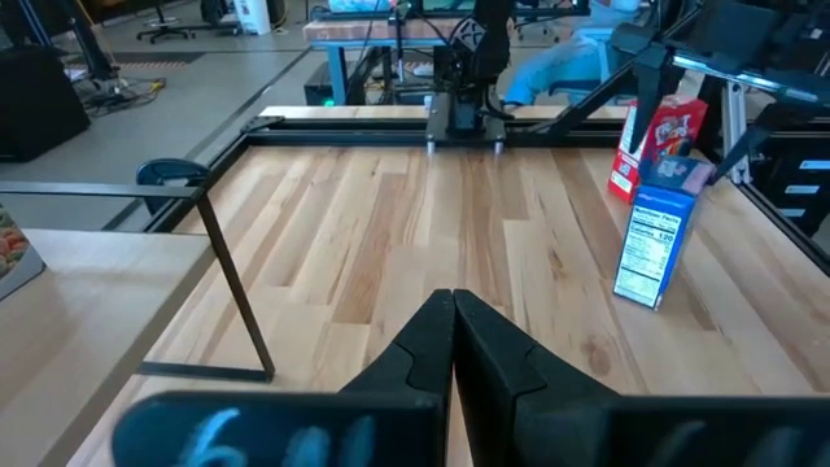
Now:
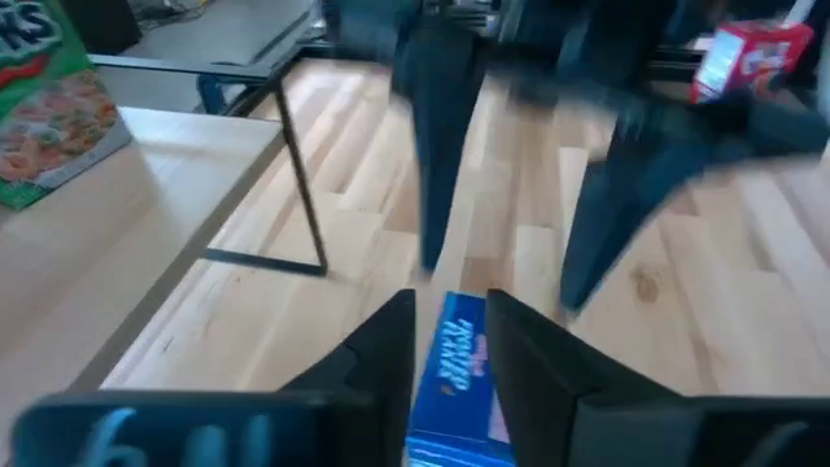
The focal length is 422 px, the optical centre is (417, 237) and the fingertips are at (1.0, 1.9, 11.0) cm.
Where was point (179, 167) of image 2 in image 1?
[97, 296]
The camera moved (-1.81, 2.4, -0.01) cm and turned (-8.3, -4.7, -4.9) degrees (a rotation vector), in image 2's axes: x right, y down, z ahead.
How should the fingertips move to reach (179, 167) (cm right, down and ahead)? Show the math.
Same point in image 1: (97, 296)
Lens distortion: small
With the camera's turn undone = (97, 296) rotated by (8.3, 4.7, 4.9) degrees = (149, 209)
Disparity in y = 209 − 167 = 42 px
Pixels from centre = 209 − 237 = -28 px
Depth = (focal length × move down − pixels from centre × move ahead) / disparity = (422 × 2.4 − (-28) × (-0.01)) / 42 = (1012.8 − 0.28) / 42 = 1012.52 / 42 = 24.1 cm
Right of the camera ≈ -13.8 cm
Down from the camera ≈ -4.0 cm
Offset = (right, down, depth) − fingertips = (-13.8, -4.0, 24.1) − (1.0, 1.9, 11.0) = (-14.8, -5.9, 13.1) cm
Between the fingers? no
